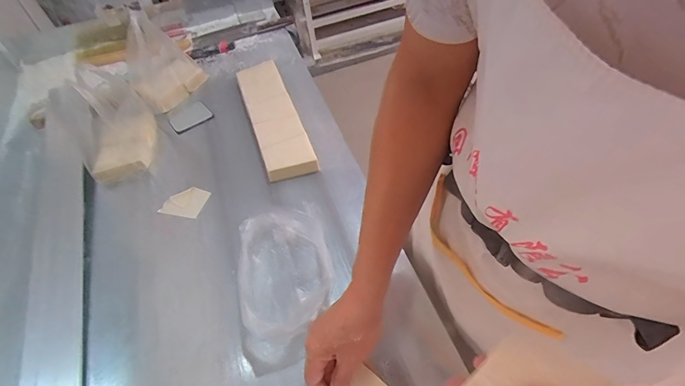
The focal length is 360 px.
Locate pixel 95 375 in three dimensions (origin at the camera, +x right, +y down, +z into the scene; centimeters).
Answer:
(-38.2, 28.2, 56.1)

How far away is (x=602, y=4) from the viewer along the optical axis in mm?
172

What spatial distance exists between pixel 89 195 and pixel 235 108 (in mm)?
411

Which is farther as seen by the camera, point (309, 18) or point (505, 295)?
point (309, 18)

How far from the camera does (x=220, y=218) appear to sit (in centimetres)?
73.6

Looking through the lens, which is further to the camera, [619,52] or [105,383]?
[105,383]

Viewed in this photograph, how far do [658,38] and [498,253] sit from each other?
0.796 feet

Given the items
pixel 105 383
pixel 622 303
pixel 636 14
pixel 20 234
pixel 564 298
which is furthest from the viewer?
pixel 20 234

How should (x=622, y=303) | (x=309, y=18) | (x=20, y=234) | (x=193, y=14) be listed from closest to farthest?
(x=622, y=303), (x=20, y=234), (x=193, y=14), (x=309, y=18)

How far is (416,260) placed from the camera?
2.069ft

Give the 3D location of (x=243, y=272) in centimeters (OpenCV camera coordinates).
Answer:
(-17.1, 13.7, 62.8)

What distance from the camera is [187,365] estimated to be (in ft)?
1.862

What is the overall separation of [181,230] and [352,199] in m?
0.347

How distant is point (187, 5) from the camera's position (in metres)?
1.222

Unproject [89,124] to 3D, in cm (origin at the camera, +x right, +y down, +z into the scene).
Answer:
(-52.6, -14.3, 75.5)

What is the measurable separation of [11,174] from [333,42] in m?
2.147

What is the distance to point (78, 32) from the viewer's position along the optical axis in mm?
1039

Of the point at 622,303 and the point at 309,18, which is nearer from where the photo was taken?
the point at 622,303

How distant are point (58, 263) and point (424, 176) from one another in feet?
2.604

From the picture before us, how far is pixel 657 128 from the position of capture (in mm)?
153

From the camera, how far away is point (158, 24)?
1.155m

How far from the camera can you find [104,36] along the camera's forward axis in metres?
1.116

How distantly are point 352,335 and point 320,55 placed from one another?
7.899ft
